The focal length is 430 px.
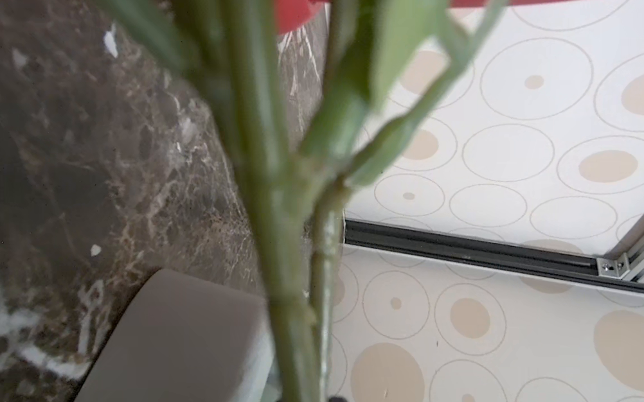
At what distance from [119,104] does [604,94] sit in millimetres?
479

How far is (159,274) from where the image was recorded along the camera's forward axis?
157 millimetres

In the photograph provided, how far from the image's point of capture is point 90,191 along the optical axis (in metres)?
0.122

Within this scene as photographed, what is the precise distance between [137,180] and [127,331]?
0.046m

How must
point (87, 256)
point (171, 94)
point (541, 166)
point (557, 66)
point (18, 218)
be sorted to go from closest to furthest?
point (18, 218), point (87, 256), point (171, 94), point (557, 66), point (541, 166)

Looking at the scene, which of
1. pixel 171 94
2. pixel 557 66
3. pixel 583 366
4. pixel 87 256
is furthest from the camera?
pixel 583 366

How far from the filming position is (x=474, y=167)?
0.579 meters

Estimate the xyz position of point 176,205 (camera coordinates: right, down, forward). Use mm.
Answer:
(-58, 1, 170)

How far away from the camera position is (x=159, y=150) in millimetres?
153

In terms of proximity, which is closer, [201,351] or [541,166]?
[201,351]

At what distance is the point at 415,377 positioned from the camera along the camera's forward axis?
64.1 cm

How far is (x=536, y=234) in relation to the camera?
26.28 inches

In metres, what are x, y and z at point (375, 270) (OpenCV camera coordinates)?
(0.087, 0.106, 0.728)

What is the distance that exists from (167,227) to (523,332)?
0.635 metres

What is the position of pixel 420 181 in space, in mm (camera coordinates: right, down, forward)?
(140, -28, 625)

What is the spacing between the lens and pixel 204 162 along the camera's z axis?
0.188m

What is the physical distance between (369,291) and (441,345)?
0.129 m

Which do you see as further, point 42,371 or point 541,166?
point 541,166

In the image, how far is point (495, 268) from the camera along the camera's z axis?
70.1cm

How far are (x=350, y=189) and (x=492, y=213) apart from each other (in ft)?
2.066

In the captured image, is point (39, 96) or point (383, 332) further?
point (383, 332)

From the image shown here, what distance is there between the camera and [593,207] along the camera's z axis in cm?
59.0

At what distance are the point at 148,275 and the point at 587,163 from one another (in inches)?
21.09
